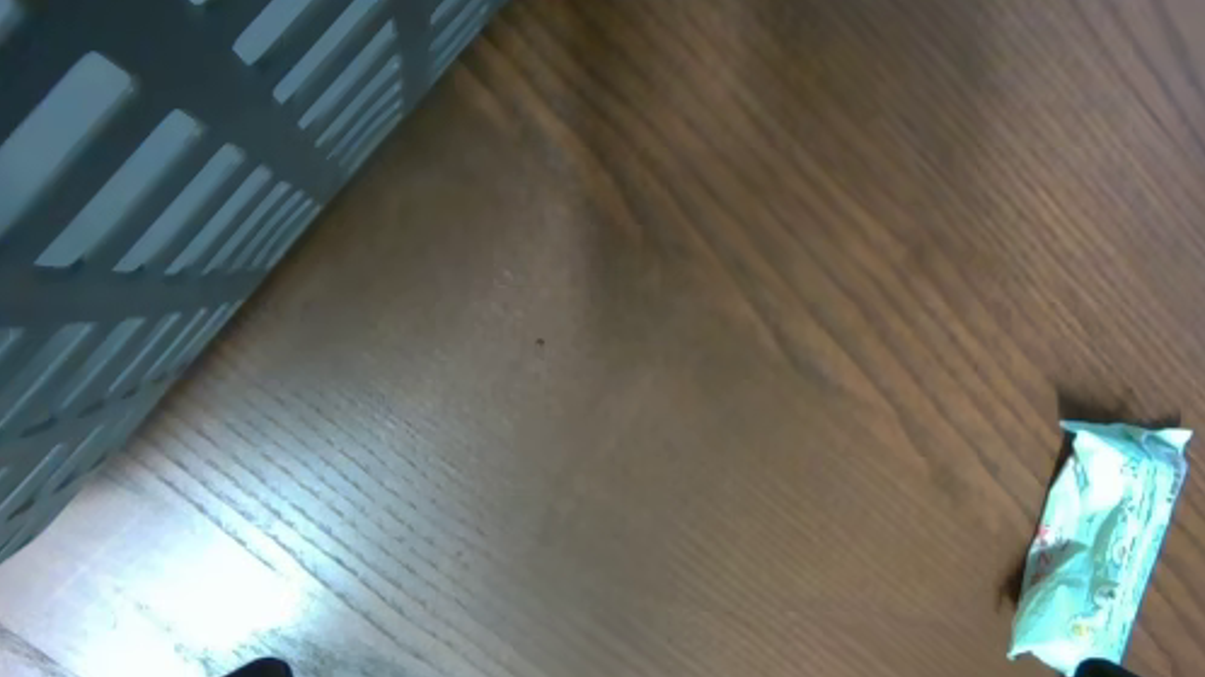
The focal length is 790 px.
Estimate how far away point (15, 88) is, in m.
0.084
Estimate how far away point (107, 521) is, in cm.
26.8
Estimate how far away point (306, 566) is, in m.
0.286
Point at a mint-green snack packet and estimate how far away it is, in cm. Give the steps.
Location: (1116, 487)
Edges: (1067, 673), (1128, 426)
Size in pixels = √((1128 − 1067)² + (673 − 426)²) = 254 px
Actual size ≈ 10.9 cm
Distance from the camera = focal length × actual size / size in pixels = 790 × 10.9 / 254 = 33.9 cm
